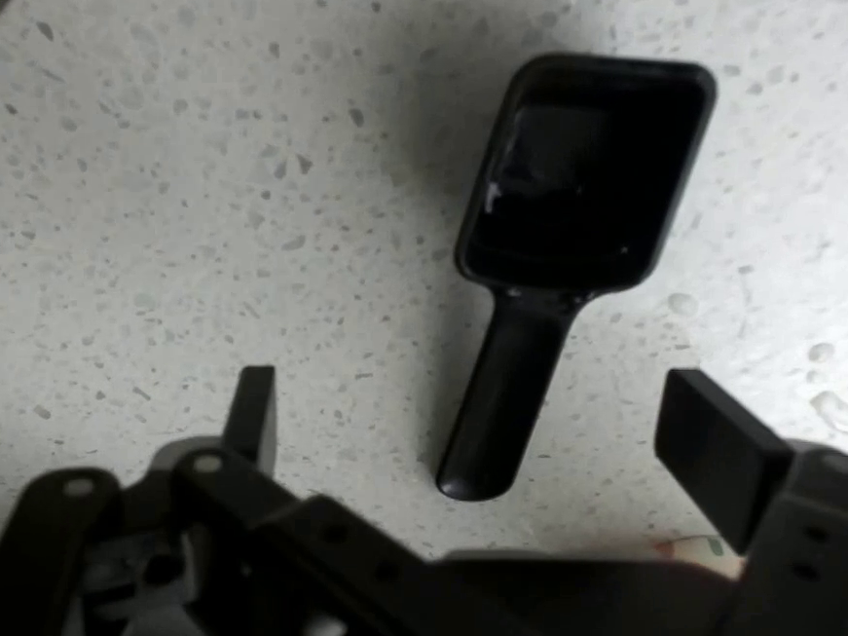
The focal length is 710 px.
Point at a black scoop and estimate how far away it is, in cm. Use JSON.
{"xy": [583, 172], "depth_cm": 14.5}
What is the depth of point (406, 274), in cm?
18.7
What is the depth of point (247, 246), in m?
0.184
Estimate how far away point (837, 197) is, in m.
0.170
